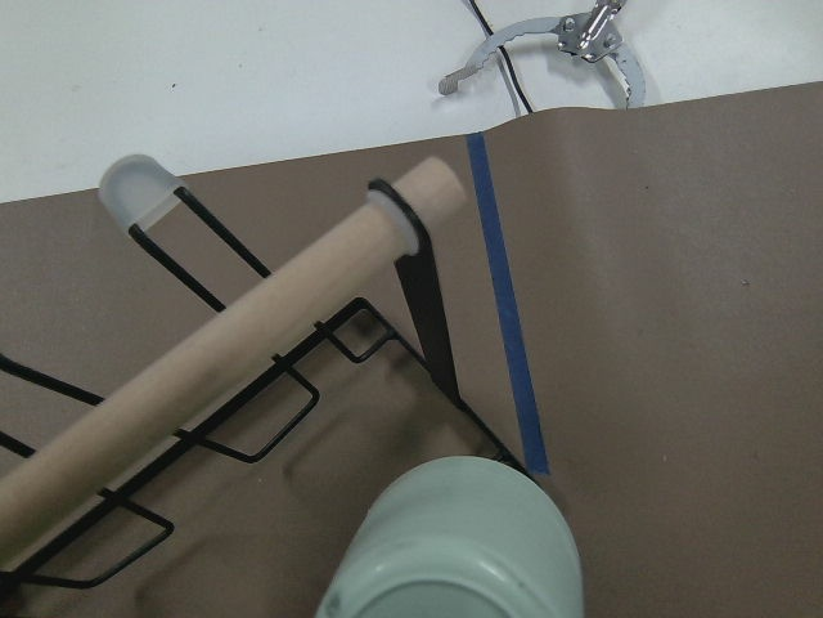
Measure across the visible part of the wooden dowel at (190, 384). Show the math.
Physical size ≈ 1.3 cm
Edge pixels: (167, 353), (207, 405)
Size in pixels = √((207 - 167)² + (405 - 353)²) = 66 px
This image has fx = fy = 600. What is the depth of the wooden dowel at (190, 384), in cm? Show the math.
Distance from the camera = focal length × physical size / size in pixels = 600 × 1.3 / 66 = 11.8 cm
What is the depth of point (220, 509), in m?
0.286
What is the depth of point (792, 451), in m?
0.274
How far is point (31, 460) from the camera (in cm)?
11.3
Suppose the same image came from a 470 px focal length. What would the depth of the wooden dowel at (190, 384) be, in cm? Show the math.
Distance from the camera = focal length × physical size / size in pixels = 470 × 1.3 / 66 = 9.3 cm
